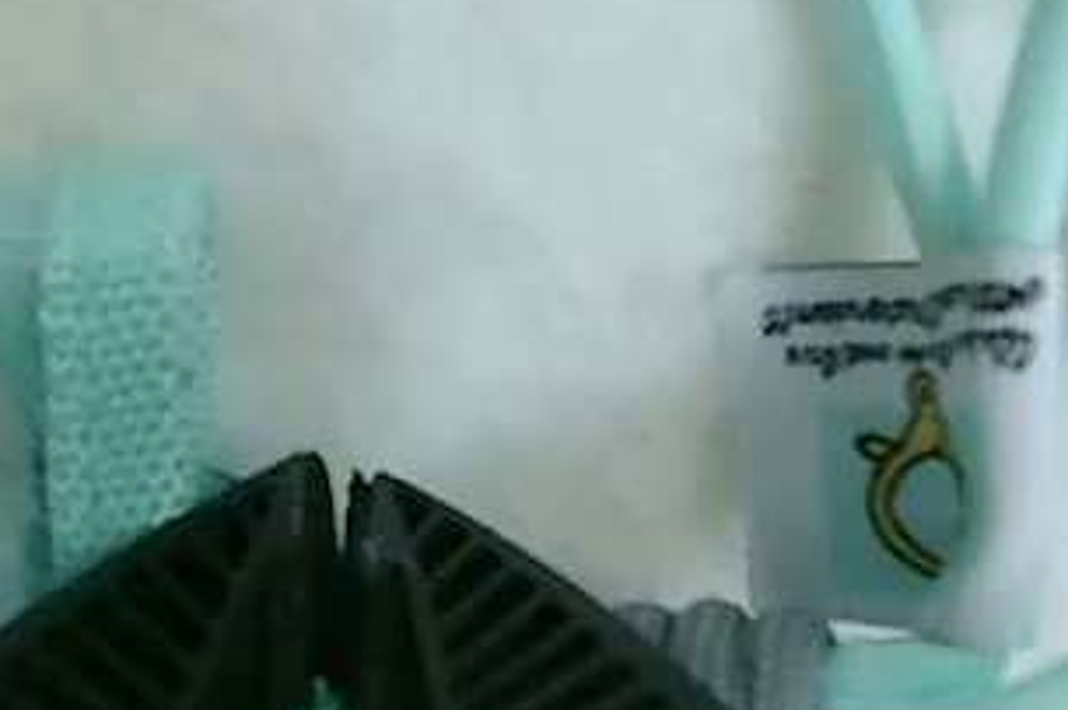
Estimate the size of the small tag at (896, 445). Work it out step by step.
Actual size ≈ 3.3 cm
Edge pixels: (896, 267), (896, 624)
Apparent size = 624 - 267 = 357 px
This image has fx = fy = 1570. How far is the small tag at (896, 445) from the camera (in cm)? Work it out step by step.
Depth = focal length · actual size / apparent size = 1570 · 3.3 / 357 = 14.5 cm
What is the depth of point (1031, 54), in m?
0.14
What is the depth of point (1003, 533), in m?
0.14
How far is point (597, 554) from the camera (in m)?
0.15
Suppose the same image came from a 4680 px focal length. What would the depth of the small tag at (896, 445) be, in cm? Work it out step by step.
Depth = focal length · actual size / apparent size = 4680 · 3.3 / 357 = 43.3 cm
